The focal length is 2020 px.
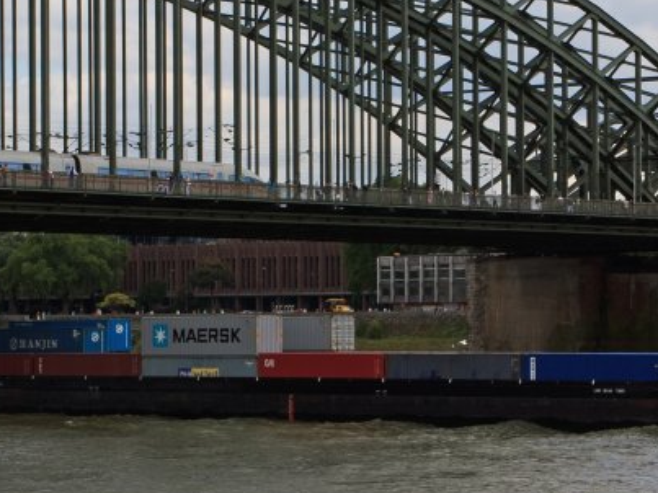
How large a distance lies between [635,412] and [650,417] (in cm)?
53

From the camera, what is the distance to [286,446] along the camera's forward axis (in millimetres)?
65907

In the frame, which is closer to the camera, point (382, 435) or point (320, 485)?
point (320, 485)

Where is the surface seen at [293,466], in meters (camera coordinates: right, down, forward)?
(-1.04, 6.42, 59.47)

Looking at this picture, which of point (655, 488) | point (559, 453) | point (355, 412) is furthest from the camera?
point (355, 412)

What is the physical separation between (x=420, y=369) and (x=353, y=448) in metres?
11.1

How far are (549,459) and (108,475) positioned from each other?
13.0 meters

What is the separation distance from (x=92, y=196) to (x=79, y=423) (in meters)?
8.84

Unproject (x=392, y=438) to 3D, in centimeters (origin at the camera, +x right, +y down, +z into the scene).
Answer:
(218, 654, 6912)

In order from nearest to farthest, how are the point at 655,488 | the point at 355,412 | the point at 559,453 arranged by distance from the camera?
the point at 655,488 → the point at 559,453 → the point at 355,412

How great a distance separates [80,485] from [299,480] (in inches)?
233

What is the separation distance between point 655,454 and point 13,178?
28565 millimetres

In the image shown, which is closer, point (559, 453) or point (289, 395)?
point (559, 453)

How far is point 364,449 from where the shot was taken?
213ft

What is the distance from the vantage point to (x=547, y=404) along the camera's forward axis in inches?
2818

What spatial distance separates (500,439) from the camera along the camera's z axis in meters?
67.3

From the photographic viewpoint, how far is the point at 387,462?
60.4 metres

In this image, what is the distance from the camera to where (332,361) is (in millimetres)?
78298

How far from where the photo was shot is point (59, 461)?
62293 millimetres

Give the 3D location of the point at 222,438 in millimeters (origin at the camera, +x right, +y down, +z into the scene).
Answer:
(-3642, 6602, 70088)

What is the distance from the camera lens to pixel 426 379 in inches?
2978

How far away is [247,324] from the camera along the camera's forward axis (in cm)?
8017
